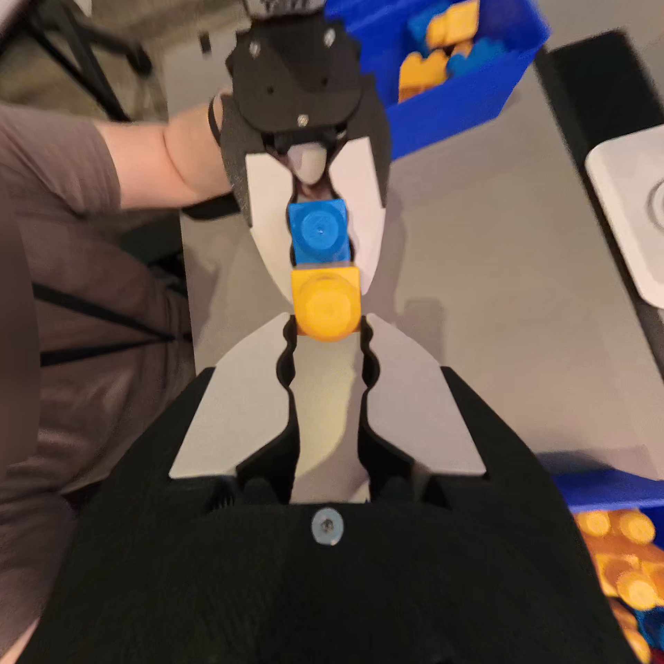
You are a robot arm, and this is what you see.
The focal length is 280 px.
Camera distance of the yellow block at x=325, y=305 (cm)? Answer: Maybe 11.0 centimeters.
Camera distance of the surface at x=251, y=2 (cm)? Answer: Maybe 13.1 centimeters.
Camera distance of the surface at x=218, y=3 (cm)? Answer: Maybe 151.0 centimeters.
